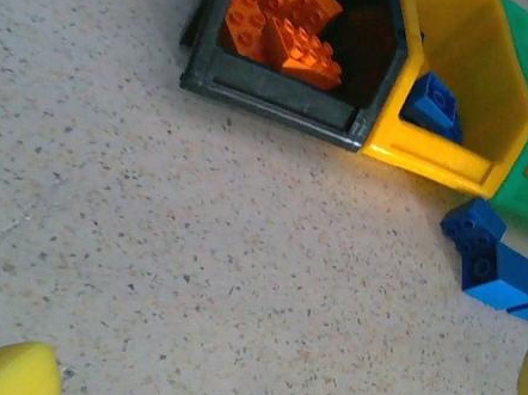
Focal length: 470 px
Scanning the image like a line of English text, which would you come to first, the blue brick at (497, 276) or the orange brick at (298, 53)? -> the orange brick
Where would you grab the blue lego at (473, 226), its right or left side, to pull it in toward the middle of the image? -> left
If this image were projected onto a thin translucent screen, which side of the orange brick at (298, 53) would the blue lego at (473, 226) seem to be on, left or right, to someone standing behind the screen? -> left
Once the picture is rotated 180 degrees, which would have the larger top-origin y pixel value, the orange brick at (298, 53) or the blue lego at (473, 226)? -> the orange brick
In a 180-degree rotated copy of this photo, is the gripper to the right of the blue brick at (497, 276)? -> yes
